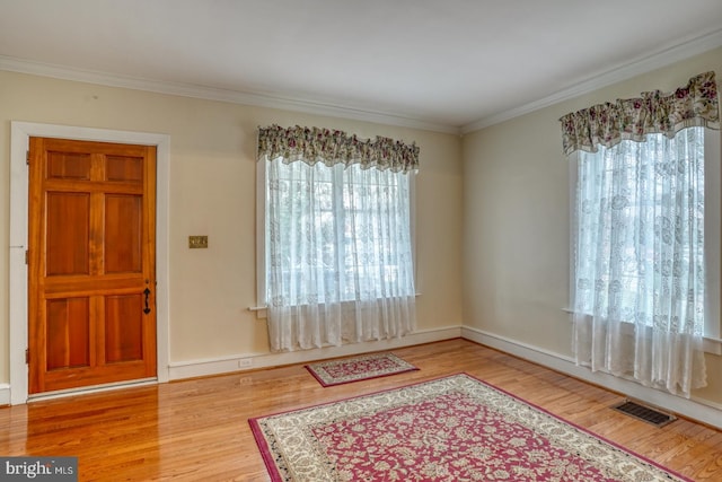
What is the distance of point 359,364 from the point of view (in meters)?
4.00

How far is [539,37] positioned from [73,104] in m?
3.70

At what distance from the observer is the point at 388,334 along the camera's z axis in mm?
4426

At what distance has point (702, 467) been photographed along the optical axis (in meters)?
2.22

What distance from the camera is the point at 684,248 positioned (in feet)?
9.04

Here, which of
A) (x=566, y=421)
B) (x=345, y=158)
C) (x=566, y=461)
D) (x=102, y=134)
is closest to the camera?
(x=566, y=461)

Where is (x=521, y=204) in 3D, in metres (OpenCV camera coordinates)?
(1.74, -0.39, 4.17)

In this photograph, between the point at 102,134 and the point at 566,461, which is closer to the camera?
the point at 566,461

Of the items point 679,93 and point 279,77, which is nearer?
point 679,93

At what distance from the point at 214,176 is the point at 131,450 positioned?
7.58 ft

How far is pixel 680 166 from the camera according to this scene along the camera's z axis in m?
2.76

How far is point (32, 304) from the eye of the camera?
10.2ft

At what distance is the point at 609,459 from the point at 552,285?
72.8 inches

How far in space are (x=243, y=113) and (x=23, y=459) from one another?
10.1 feet

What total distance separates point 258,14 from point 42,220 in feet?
7.95

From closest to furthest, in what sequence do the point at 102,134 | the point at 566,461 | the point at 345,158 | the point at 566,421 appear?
the point at 566,461 < the point at 566,421 < the point at 102,134 < the point at 345,158

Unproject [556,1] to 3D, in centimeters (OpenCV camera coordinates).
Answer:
(116, -142, 229)

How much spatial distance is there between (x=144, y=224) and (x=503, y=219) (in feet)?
12.2

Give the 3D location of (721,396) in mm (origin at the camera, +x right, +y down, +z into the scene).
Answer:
(2500, 1080, 2666)

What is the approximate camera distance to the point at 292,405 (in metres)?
3.04

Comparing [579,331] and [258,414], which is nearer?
[258,414]

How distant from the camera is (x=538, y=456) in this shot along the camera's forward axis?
231 cm

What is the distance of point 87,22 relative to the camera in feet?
8.14
